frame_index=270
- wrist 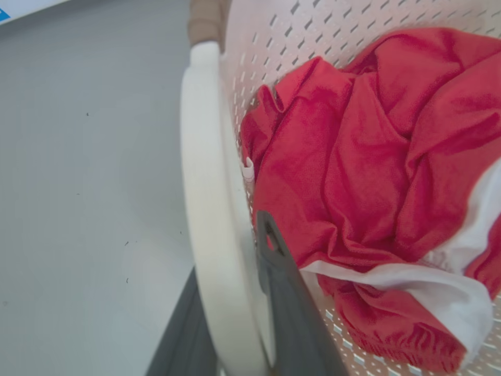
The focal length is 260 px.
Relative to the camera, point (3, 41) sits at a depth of twenty-one centimetres.
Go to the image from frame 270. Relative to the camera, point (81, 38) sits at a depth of twenty-two centimetres.
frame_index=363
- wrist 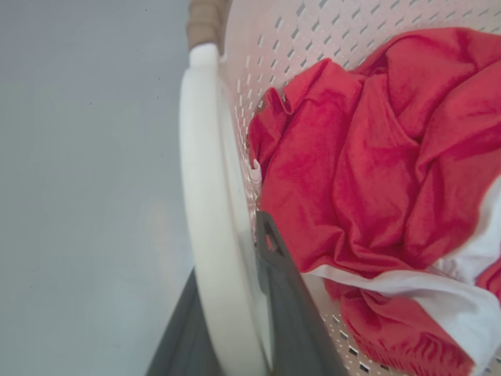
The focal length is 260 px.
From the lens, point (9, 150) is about thirty-six centimetres away.
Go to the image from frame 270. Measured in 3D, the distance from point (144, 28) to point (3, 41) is thirteen centimetres.
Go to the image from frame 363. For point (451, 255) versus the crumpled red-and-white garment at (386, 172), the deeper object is the crumpled red-and-white garment at (386, 172).
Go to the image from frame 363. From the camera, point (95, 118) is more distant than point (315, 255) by twenty centimetres.
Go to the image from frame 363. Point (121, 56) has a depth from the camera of thirty-seven centimetres.
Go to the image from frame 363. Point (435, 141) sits fifteen centimetres from the camera.
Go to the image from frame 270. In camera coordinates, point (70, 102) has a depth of twenty-two centimetres.
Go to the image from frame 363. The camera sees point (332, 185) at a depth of seventeen centimetres.
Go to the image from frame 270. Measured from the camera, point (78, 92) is twenty-two centimetres away.
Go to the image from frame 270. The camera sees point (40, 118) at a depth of twenty-one centimetres.
